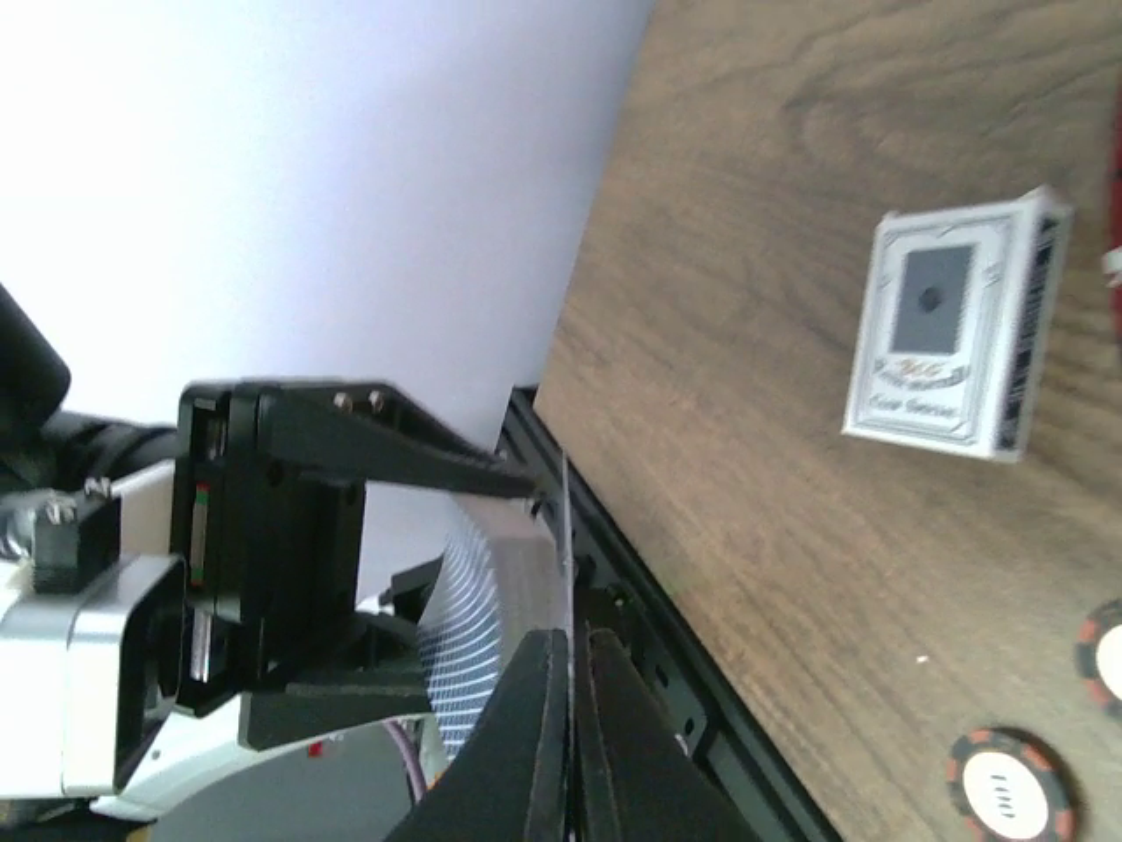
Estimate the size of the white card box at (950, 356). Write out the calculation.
Actual span ≈ 8.9 cm
Edges: (935, 449), (977, 205)
Apparent span = √((977 − 935)² + (449 − 205)²) = 248 px
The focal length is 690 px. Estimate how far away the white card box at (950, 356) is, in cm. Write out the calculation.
Depth = focal length × actual span ÷ apparent span = 690 × 8.9 ÷ 248 = 24.8 cm
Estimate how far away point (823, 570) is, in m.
0.32
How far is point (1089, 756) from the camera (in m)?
0.21
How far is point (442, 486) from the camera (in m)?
0.20
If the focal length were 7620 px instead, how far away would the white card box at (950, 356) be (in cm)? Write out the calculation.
Depth = focal length × actual span ÷ apparent span = 7620 × 8.9 ÷ 248 = 273.5 cm
